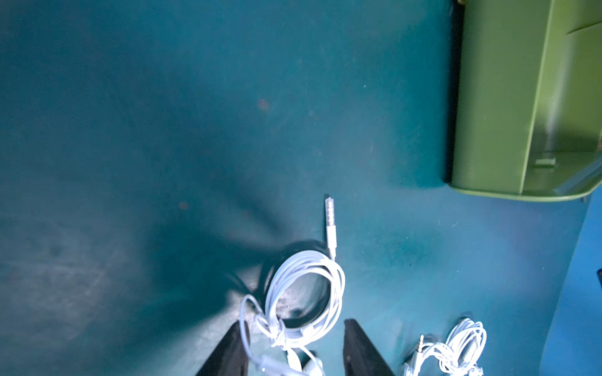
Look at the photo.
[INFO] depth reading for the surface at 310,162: 114 millimeters.
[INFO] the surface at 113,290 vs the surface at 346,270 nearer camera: The surface at 113,290.
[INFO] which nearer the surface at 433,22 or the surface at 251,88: The surface at 251,88.
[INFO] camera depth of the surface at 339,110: 118 millimeters.
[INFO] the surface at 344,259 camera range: 138 millimeters.
